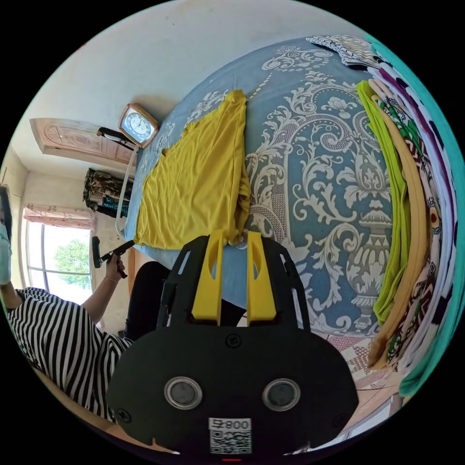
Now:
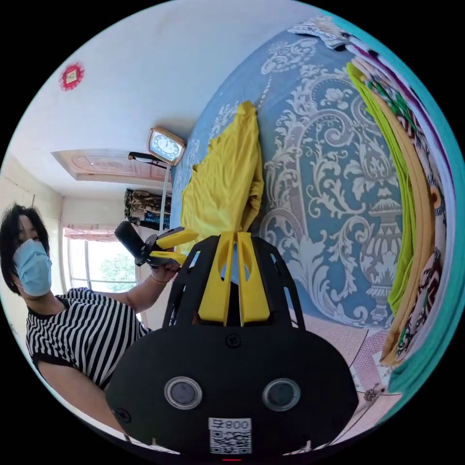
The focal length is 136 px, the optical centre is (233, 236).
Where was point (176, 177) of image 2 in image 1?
[141, 160]
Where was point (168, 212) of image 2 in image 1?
[127, 198]
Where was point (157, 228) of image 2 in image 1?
[114, 215]
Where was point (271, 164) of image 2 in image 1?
[254, 157]
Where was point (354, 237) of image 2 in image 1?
[342, 244]
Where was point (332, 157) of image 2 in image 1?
[325, 160]
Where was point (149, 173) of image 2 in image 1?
[115, 153]
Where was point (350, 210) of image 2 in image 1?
[340, 217]
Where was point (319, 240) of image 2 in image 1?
[303, 245]
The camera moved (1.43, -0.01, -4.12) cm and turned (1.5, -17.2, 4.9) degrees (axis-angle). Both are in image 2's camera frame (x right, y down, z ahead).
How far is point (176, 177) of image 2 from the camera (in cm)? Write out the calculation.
In image 1: (141, 160)
Lens distortion: too large to triangulate
Estimated depth ≈ 123.5 cm
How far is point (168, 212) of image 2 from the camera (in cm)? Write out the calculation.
In image 1: (127, 198)
Lens distortion: too large to triangulate
Estimated depth ≈ 243.0 cm
